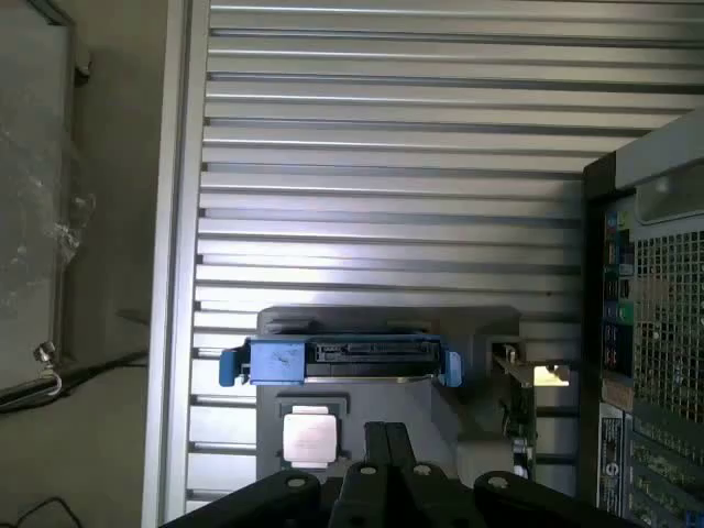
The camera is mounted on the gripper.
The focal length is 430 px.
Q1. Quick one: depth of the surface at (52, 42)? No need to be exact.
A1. Around 48 inches

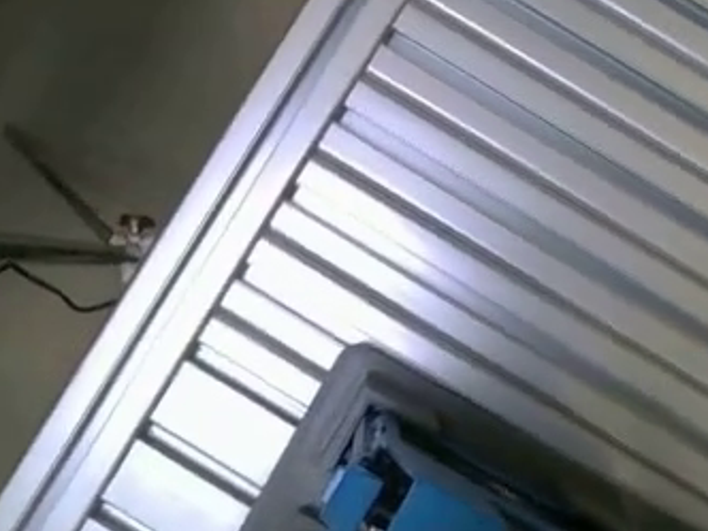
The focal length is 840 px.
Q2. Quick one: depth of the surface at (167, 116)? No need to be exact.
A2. Around 49 inches

